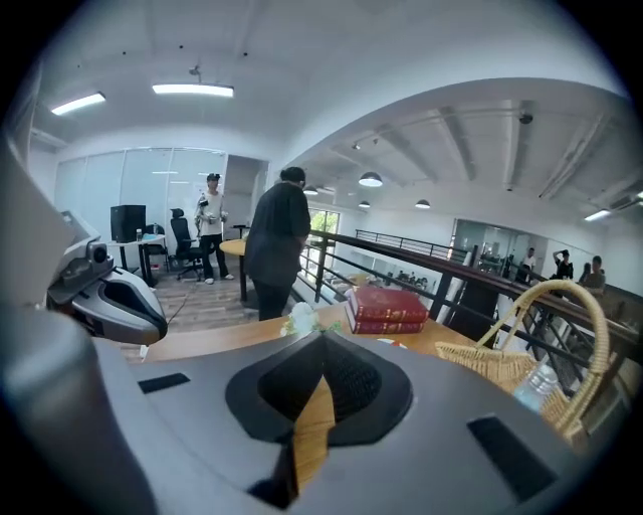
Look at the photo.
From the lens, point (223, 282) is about 2.27 m away.
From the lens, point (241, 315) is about 1.58 m away.
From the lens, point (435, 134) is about 2.32 m away.
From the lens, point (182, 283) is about 1.94 m away.
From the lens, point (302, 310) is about 0.42 m away.
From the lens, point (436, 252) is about 4.60 m away.
